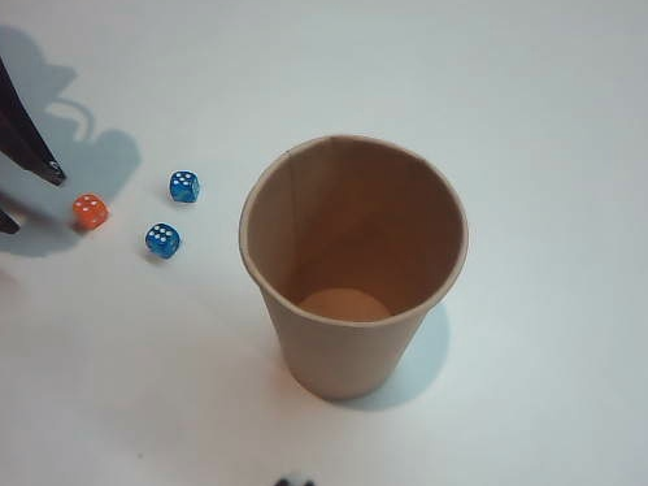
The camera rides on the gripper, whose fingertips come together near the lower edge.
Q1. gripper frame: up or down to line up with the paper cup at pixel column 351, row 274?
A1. down

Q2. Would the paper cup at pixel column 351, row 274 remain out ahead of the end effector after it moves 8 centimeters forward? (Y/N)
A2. Y

